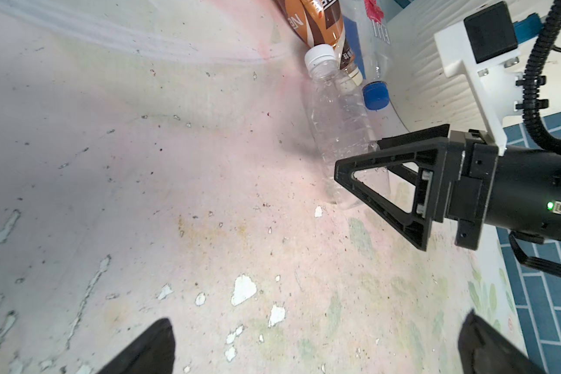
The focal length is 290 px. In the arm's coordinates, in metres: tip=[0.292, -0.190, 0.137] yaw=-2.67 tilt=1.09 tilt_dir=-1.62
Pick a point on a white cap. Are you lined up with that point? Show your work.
White cap: pixel (322, 52)
Where the gripper would land if lowered straight down: (167, 314)
Offset right in the image ≈ 0.093 m
Offset up in the image ≈ 0.220 m
Image right, in the arm's axes = (cos(yaw), sin(yaw)) = (cos(-2.67), sin(-2.67)) = (-0.891, -0.454)
Image up, in the arm's axes = (-sin(yaw), cos(yaw)) = (0.454, -0.891)
Move = offset right * image right + offset up * image up = 0.093 * (-0.891, -0.454) + 0.220 * (0.454, -0.891) = (0.017, -0.238) m
New position = tip + move = (0.292, -0.190) + (0.017, -0.238) = (0.309, -0.428) m
Distance to move = sqrt(0.017^2 + (-0.238)^2) = 0.239 m
Lined up (within 0.02 m)? 0.239 >= 0.02, so no
